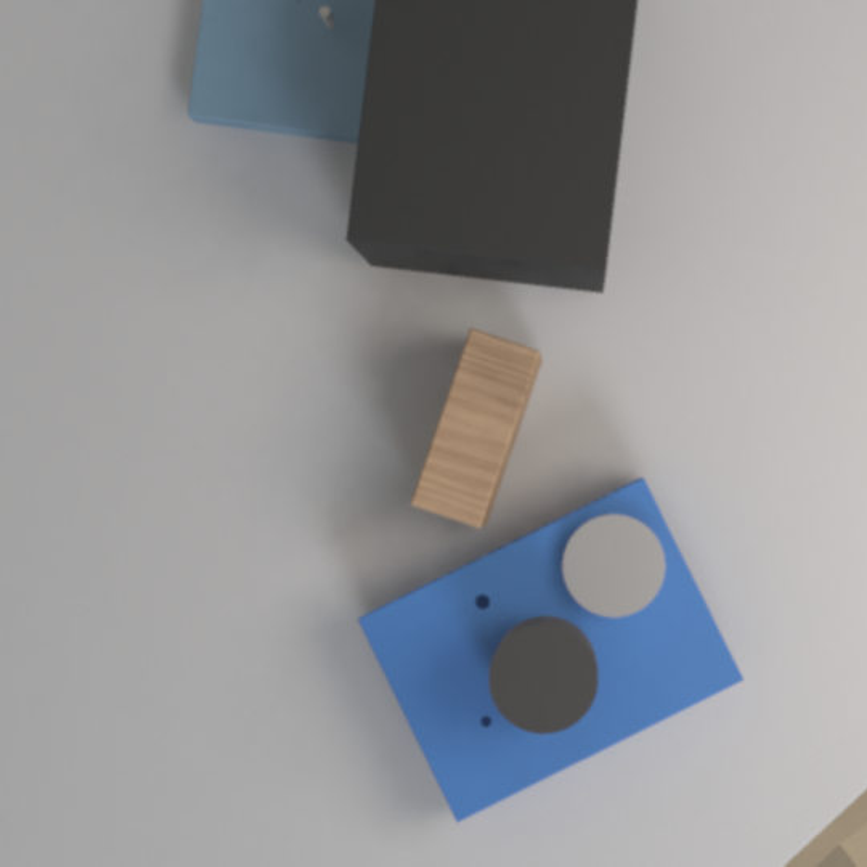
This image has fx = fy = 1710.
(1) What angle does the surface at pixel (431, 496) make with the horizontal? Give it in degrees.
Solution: 0
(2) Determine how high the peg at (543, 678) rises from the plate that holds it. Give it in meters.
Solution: 0.039
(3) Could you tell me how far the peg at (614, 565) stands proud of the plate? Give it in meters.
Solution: 0.006
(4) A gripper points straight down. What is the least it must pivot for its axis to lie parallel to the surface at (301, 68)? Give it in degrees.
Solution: 90
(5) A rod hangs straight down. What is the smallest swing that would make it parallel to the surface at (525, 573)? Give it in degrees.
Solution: 90
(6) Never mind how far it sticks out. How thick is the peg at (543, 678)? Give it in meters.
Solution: 0.042
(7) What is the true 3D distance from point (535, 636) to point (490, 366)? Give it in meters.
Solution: 0.108
